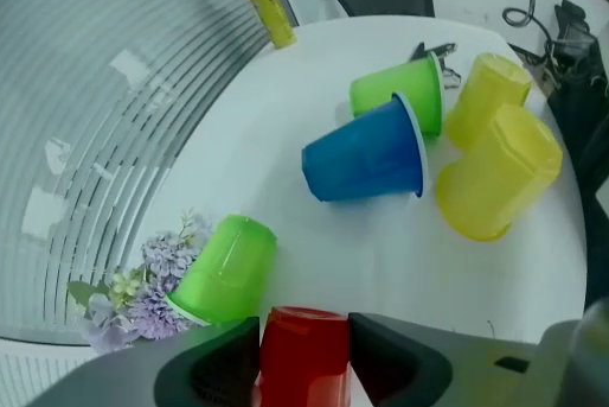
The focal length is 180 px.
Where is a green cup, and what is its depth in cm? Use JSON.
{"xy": [225, 268], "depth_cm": 10.8}
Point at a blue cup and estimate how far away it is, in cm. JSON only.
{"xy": [366, 154], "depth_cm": 9.6}
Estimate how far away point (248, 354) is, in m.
0.070
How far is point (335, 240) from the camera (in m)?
0.144
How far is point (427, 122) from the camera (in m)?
0.113
